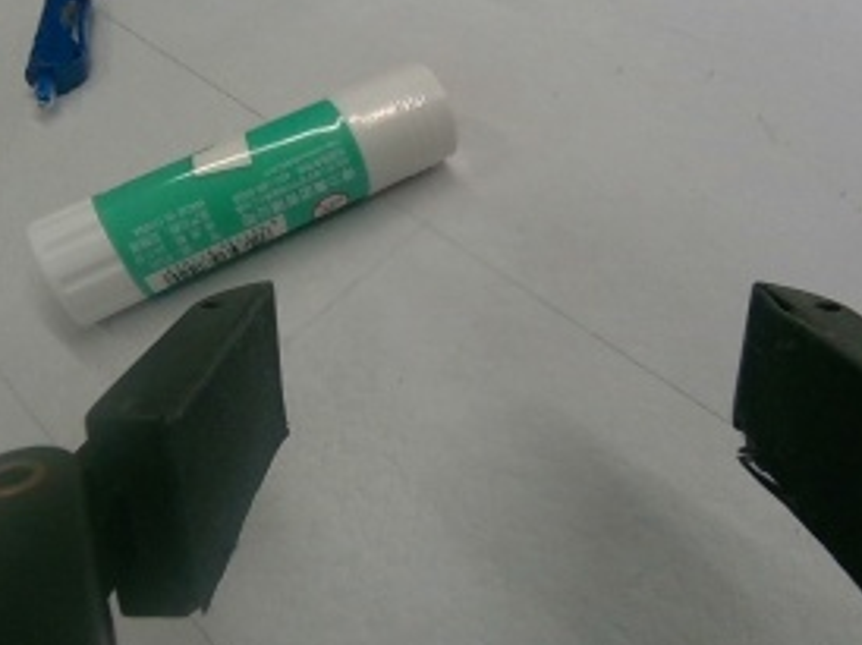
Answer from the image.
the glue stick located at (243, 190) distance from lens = 14.9 cm.
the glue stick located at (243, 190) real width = 2.3 cm.
